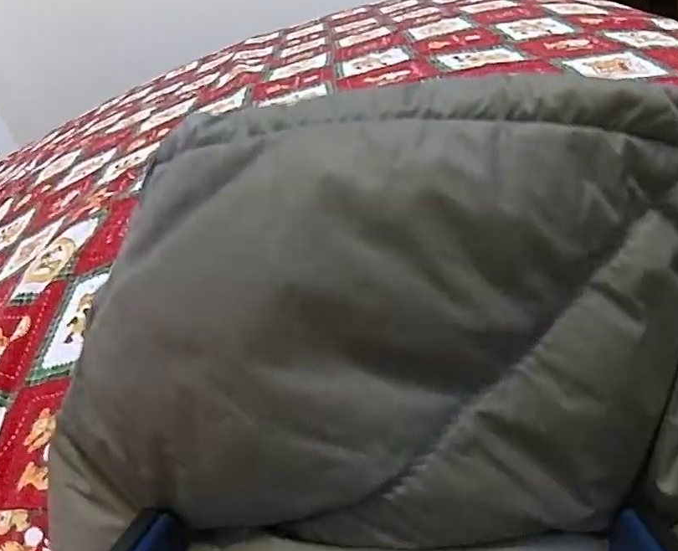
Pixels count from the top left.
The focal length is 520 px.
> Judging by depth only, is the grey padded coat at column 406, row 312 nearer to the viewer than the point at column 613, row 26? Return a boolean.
True
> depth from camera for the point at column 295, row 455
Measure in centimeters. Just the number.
8.2
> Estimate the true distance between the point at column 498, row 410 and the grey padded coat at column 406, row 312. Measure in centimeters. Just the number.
2.3
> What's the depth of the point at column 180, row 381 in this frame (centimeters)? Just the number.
8.9
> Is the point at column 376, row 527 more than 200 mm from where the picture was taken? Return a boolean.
False
